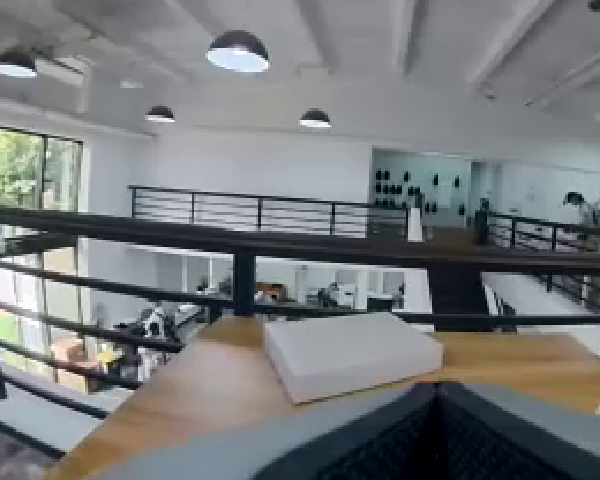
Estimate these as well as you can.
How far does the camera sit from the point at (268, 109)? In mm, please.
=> 7315
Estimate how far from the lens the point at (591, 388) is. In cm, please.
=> 56.3
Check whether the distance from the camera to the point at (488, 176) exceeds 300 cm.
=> Yes.
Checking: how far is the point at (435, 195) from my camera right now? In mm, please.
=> 7245
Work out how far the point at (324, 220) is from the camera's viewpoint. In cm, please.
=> 760.5
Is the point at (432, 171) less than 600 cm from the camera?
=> No.
